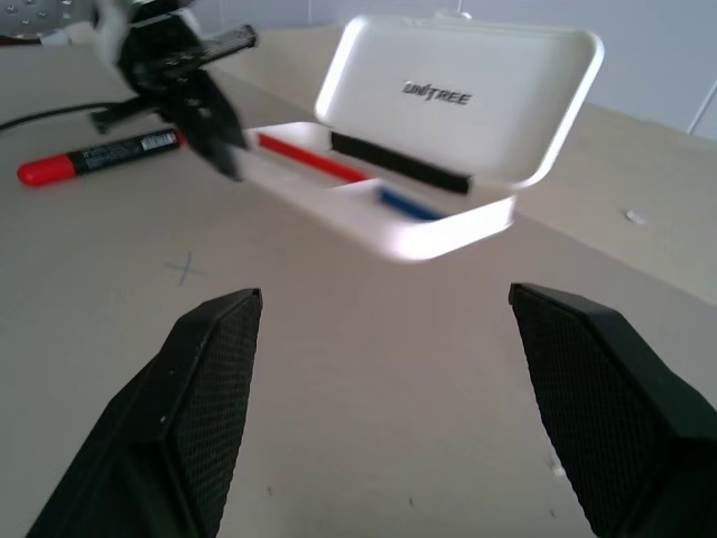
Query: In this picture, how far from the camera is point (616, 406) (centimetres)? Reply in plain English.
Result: The camera sees point (616, 406) at a depth of 6.5 centimetres.
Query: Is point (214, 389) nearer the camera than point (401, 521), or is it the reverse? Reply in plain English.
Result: Comparing how far point (214, 389) and point (401, 521) are from the camera, the nearer is point (214, 389).
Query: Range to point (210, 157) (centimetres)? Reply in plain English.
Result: In this image, the depth of point (210, 157) is roughly 29.9 centimetres.
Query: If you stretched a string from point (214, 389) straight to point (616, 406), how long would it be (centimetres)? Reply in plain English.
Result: The Euclidean distance from point (214, 389) to point (616, 406) measures 6.2 centimetres.
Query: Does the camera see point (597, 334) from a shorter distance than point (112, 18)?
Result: Yes.
